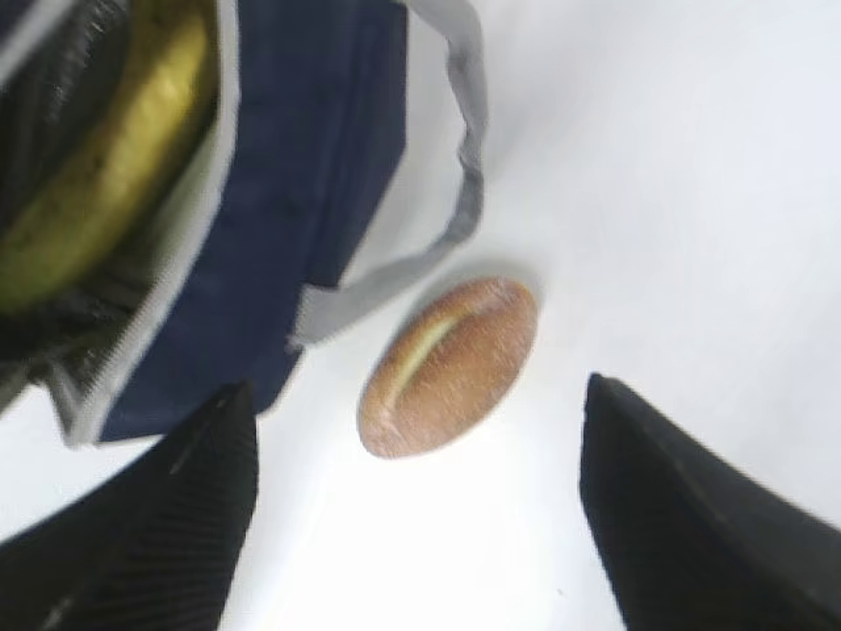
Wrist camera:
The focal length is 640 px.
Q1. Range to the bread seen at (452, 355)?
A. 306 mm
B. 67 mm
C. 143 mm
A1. A. 306 mm

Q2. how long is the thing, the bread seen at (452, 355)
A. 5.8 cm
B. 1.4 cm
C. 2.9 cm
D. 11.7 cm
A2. D. 11.7 cm

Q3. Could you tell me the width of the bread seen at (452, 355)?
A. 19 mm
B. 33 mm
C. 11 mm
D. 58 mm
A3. D. 58 mm

